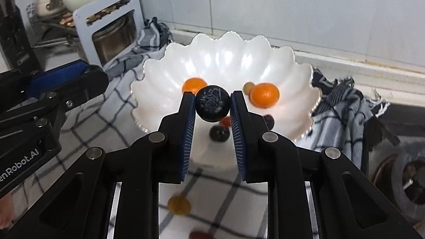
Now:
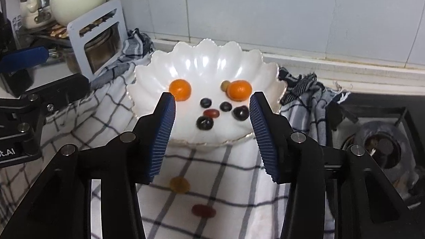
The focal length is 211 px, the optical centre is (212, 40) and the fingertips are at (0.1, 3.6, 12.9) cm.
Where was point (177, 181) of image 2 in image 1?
[176, 201]
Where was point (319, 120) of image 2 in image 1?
[356, 139]
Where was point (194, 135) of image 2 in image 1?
[205, 147]
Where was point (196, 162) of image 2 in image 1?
[203, 179]
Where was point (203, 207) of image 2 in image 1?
[203, 234]
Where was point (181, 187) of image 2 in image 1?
[181, 208]
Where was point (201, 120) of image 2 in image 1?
[215, 129]
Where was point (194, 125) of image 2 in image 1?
[207, 135]
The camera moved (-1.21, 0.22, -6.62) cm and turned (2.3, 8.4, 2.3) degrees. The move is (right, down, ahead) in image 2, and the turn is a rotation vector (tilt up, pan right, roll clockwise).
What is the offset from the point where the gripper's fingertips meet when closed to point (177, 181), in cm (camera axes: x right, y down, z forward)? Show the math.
In image 1: (176, 201)
Lens distortion: too large to triangulate
Estimated depth ≈ 24.1 cm
Right of the camera ≈ -4.9 cm
Down from the camera ≈ 19.6 cm
From the fingertips = (right, down, depth) − fingertips = (-4.9, 19.6, 24.1) − (0.1, 3.6, 12.9) = (-5.0, 16.0, 11.2) cm
Between the fingers? no
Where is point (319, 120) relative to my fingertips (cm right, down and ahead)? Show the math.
In image 1: (356, 139)
Lens distortion: too large to triangulate
Estimated depth ≈ 29.0 cm
Right of the camera ≈ 17.3 cm
Down from the camera ≈ 12.9 cm
From the fingertips = (right, down, depth) − fingertips = (17.3, 12.9, 29.0) − (0.1, 3.6, 12.9) = (17.2, 9.3, 16.1) cm
Between the fingers? no
